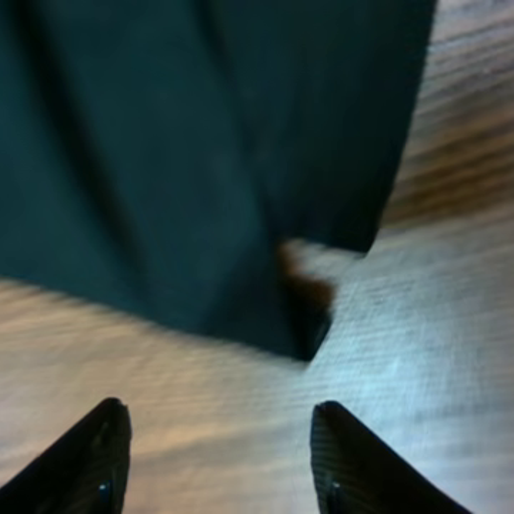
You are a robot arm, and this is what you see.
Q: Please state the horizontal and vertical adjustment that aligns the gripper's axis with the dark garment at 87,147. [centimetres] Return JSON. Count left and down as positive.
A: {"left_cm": 4.0, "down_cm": -4.3}
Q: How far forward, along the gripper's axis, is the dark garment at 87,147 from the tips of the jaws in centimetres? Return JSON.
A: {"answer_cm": 6.8}
